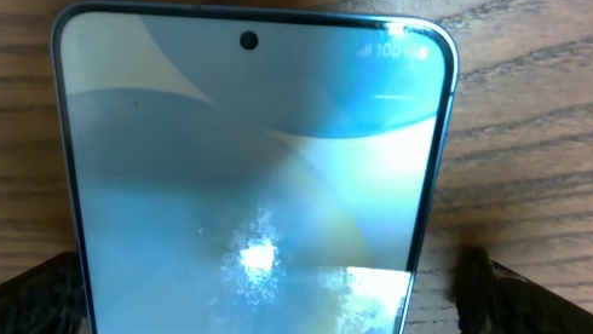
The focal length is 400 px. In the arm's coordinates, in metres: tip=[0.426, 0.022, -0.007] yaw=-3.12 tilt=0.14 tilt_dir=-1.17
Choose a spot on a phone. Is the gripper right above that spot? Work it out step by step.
Phone: pixel (255, 117)
Where the gripper would land: (275, 275)
Error right in the picture: about -0.004 m
Error up in the picture: about 0.041 m
Picture right, in the arm's axes = (cos(yaw), sin(yaw)) = (cos(-3.12), sin(-3.12)) = (-1.000, -0.022)
Picture up, in the arm's axes = (-sin(yaw), cos(yaw)) = (0.022, -1.000)
Move = error right * picture right + error up * picture up = -0.004 * (-1.000, -0.022) + 0.041 * (0.022, -1.000) = (0.005, -0.041) m
Target = tip + move = (0.426, 0.022) + (0.005, -0.041) = (0.431, -0.019) m
Distance to move = sqrt(0.005^2 + (-0.041)^2) = 0.041 m
Lined up (within 0.02 m)? 0.041 >= 0.02, so no
